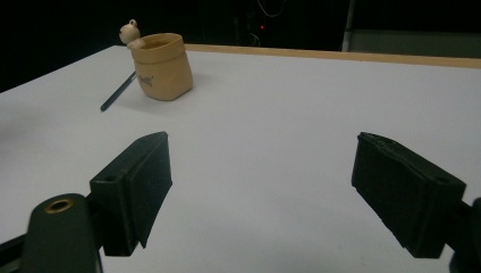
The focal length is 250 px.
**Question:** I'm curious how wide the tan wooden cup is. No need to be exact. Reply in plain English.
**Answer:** The real-world width of the tan wooden cup is close to 7 centimeters.

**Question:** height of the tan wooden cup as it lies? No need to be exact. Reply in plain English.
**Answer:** The tan wooden cup stands 8 centimeters high.

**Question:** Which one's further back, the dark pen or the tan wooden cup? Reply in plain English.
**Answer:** Of the pair the dark pen and the tan wooden cup, the one farther out is the dark pen.

